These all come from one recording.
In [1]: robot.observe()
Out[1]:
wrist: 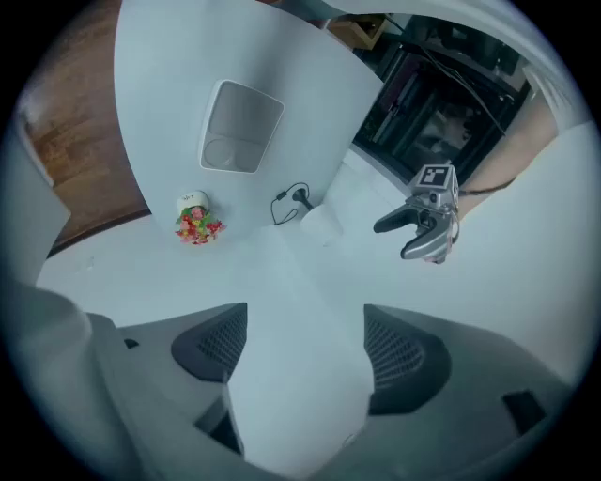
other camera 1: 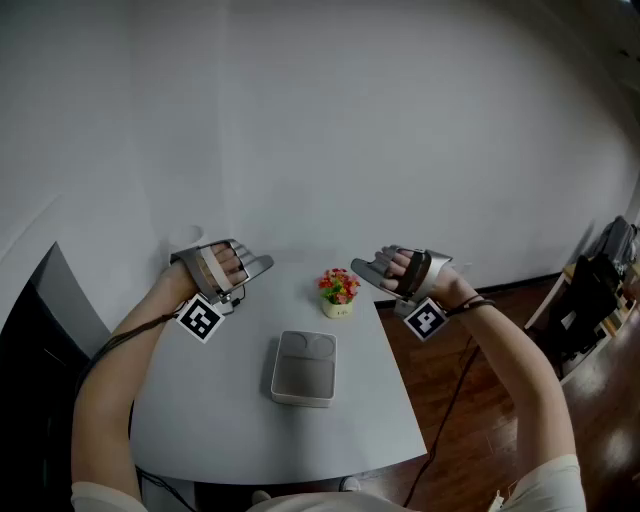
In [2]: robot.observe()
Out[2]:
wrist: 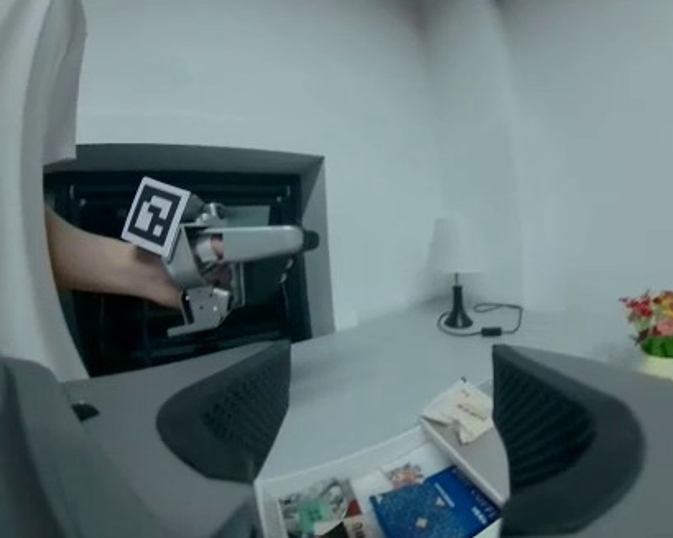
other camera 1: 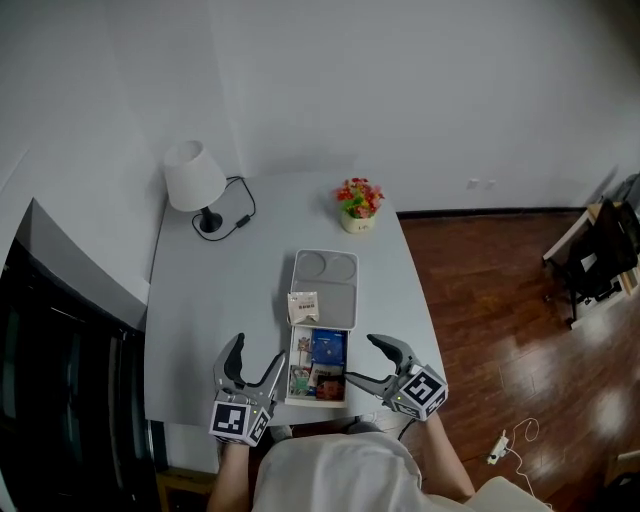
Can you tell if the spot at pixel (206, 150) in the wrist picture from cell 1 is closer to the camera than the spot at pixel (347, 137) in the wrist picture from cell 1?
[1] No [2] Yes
[2] Yes
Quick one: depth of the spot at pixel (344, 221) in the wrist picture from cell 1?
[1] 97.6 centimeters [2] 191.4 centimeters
[1] 97.6 centimeters
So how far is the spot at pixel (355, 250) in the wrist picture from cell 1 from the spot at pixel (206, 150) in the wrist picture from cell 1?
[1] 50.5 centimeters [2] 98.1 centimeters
[2] 98.1 centimeters
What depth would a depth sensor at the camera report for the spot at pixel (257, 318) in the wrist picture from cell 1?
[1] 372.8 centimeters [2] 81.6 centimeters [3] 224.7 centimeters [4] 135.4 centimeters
[2] 81.6 centimeters
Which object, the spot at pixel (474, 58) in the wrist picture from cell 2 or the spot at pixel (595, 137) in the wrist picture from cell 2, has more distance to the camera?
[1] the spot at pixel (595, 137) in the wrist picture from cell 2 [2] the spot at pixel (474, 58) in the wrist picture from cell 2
[2] the spot at pixel (474, 58) in the wrist picture from cell 2
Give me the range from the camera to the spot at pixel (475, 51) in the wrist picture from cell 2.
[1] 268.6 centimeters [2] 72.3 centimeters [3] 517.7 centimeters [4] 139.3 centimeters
[2] 72.3 centimeters
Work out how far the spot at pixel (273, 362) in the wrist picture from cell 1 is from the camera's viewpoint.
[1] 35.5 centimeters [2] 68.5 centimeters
[2] 68.5 centimeters
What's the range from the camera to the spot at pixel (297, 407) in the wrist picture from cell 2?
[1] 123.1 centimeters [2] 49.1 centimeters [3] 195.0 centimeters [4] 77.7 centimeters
[2] 49.1 centimeters
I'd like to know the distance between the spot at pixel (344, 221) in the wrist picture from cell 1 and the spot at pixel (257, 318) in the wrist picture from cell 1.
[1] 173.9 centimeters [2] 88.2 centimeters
[2] 88.2 centimeters
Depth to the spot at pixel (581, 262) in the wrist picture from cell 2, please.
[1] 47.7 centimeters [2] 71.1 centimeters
[2] 71.1 centimeters
